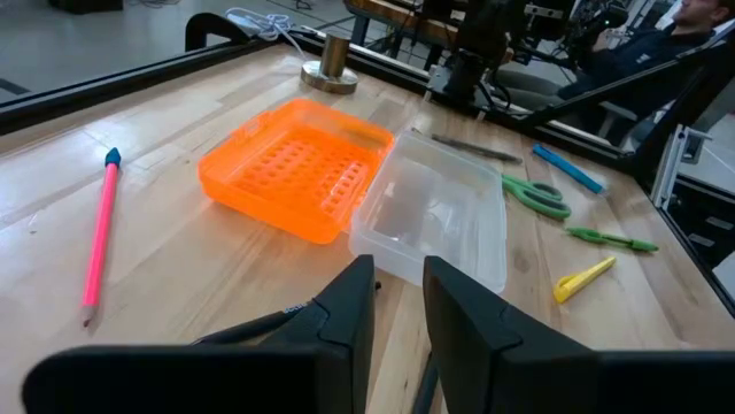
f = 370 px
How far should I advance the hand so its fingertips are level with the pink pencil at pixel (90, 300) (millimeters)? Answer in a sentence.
Only counting the approach direction, the pink pencil at pixel (90, 300) is forward of the fingertip plane by 90 millimeters.
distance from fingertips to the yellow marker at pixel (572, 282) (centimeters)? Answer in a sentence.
From the fingertips, the distance to the yellow marker at pixel (572, 282) comes to 31.8 centimeters.
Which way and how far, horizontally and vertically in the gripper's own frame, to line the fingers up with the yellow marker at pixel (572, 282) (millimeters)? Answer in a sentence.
To center the yellow marker at pixel (572, 282) on the tool axis, the gripper moves 187 millimeters to the right and 134 millimeters down.
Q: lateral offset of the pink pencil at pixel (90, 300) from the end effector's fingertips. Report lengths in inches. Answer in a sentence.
The side-to-side move that centers the gripper on the pink pencil at pixel (90, 300) is 7.0 inches to the left.
